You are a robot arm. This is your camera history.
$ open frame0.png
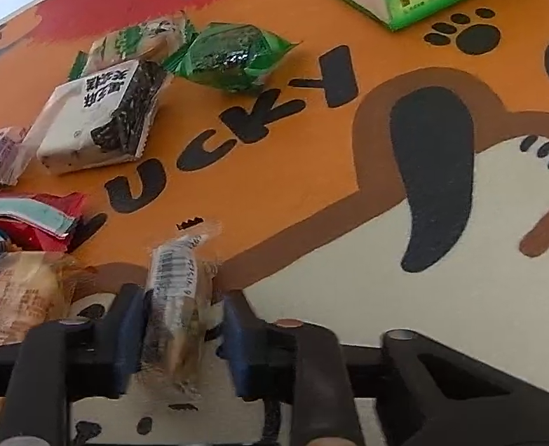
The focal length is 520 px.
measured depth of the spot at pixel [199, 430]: 6 in
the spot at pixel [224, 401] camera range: 6 in
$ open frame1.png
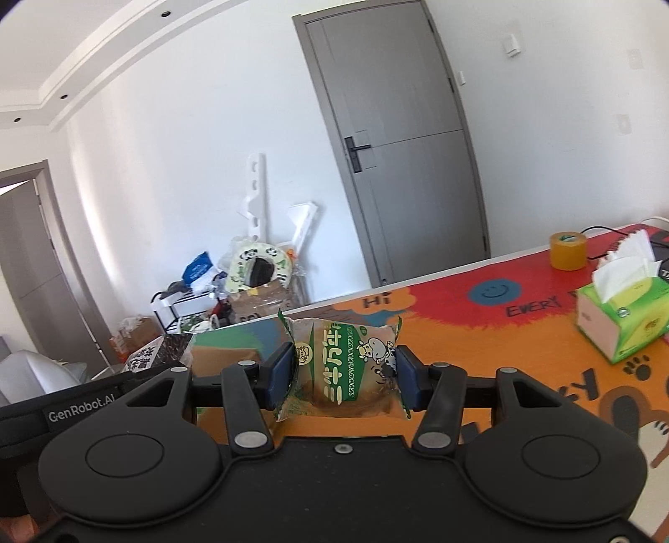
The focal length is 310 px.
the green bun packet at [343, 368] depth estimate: 5 in
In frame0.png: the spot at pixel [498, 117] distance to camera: 8 in
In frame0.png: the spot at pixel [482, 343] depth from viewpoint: 6 in
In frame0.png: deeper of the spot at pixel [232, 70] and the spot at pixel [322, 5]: the spot at pixel [322, 5]
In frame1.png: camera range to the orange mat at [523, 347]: 13 in
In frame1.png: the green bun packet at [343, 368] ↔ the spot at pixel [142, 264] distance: 102 in
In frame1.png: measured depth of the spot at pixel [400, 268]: 81 in
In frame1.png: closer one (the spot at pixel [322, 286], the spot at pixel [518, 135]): the spot at pixel [518, 135]
